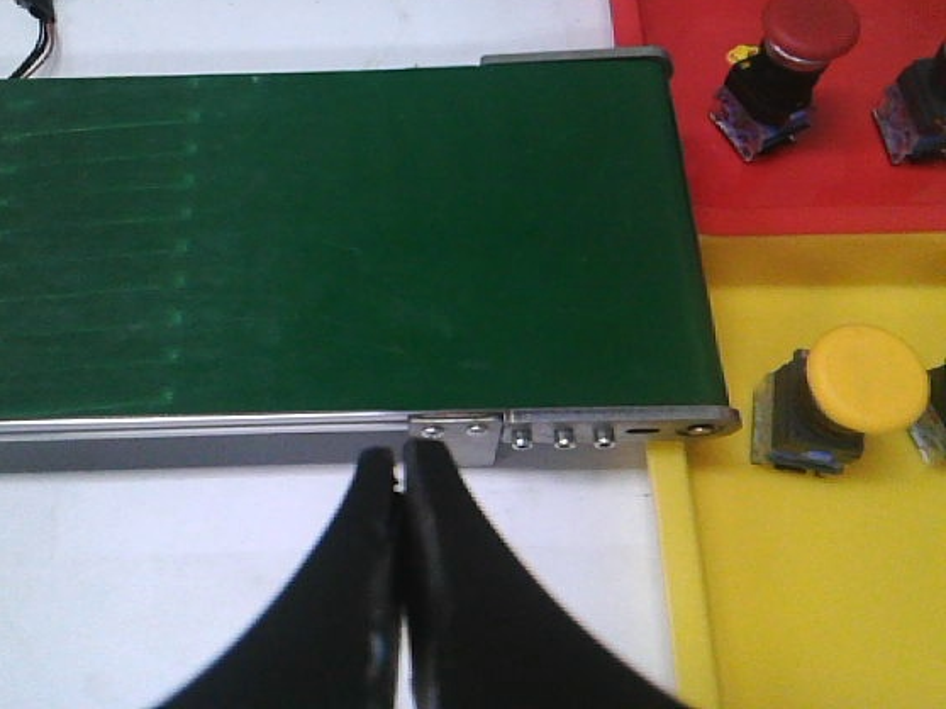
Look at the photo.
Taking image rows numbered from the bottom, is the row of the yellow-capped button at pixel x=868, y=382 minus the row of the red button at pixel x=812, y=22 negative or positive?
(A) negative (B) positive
(A)
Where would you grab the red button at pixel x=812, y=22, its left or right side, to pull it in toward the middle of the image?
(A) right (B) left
(B)
